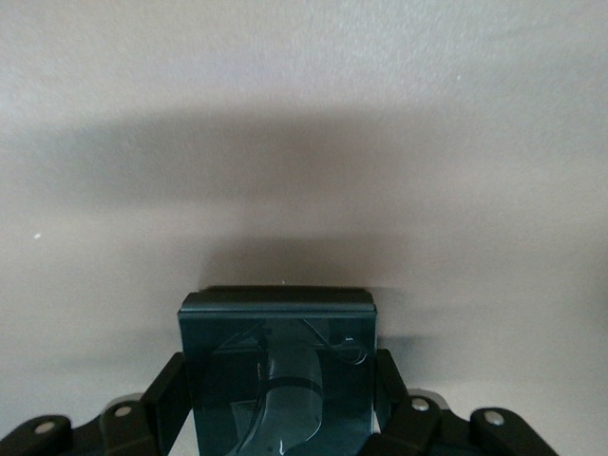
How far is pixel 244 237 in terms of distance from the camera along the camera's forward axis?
137mm

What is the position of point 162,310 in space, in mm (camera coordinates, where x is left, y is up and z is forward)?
(58, -33, 149)

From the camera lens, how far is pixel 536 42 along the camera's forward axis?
0.361ft

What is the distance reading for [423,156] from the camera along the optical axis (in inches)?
4.85

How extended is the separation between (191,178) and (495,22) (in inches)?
4.29

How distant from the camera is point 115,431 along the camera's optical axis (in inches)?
3.82

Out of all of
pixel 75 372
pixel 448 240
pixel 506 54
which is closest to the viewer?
pixel 506 54

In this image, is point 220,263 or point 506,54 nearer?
point 506,54

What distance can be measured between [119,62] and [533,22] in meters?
0.129

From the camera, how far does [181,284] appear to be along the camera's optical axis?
14.5cm

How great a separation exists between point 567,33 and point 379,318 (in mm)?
112

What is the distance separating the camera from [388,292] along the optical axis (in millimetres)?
141

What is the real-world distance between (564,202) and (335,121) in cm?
8.4

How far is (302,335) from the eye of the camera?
133 millimetres

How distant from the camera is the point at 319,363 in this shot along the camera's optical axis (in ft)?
0.448

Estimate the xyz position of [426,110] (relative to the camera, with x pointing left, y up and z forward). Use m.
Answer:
(-0.039, 0.038, 0.118)

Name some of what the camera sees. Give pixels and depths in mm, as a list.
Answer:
- glossy black phone (275,361): 137 mm
